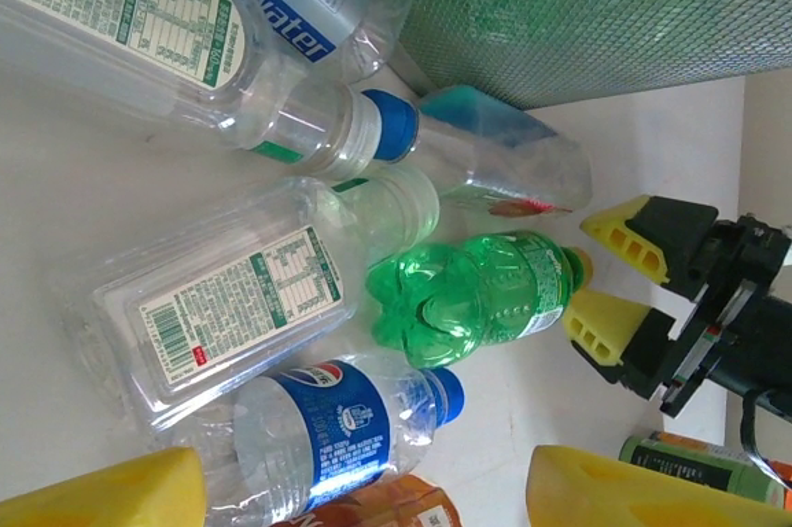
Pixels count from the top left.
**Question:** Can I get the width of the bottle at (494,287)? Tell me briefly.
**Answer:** That'd be about 54 millimetres.

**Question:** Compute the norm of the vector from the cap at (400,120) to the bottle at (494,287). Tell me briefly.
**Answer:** My estimate is 93 millimetres.

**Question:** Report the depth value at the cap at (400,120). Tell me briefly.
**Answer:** About 241 millimetres.

